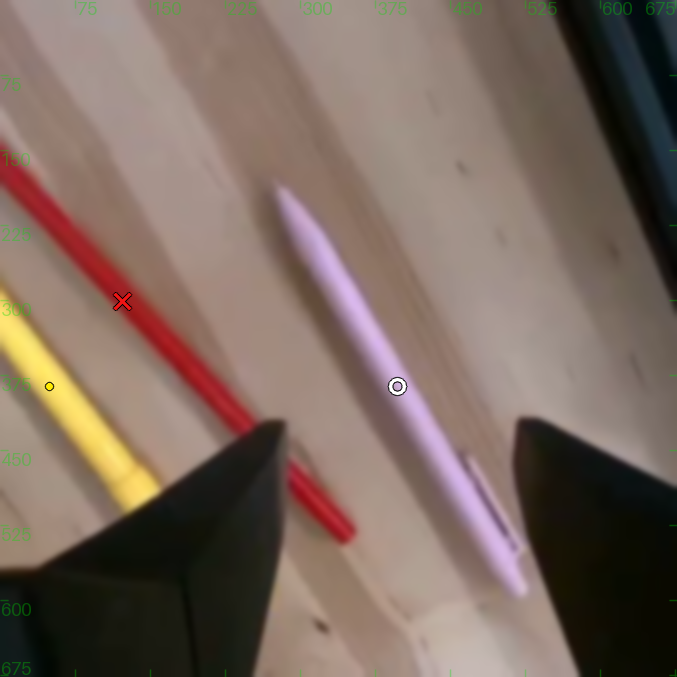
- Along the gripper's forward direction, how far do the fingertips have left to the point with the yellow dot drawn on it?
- The remaining forward travel before the fingers are even with the point with the yellow dot drawn on it is 2.3 inches.
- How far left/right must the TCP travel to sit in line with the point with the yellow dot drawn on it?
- I need to move sideways to line up with the point with the yellow dot drawn on it, and the move is 3.7 inches to the left.
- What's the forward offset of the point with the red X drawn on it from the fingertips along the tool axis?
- The along-axis distance from the fingertips to the point with the red X drawn on it works out to 2.6 inches.
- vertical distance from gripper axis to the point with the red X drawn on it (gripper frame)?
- In the gripper's frame, the point with the red X drawn on it sits relative to its pointing line, up or down, at 0.2 inches up.
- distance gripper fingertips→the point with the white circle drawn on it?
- The gap between the jaw tips and the point with the white circle drawn on it is about 2.9 inches.
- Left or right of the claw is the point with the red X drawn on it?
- Relative to my fingers, the point with the red X drawn on it is on my left.
